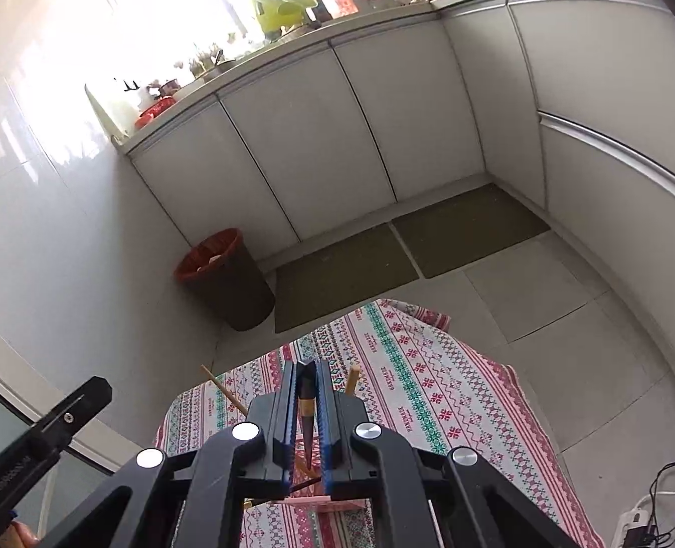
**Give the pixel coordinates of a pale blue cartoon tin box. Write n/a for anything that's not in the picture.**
n/a

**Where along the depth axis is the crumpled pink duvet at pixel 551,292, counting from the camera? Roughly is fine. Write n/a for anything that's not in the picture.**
n/a

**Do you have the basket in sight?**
yes

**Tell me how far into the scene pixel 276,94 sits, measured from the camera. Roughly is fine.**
33 in

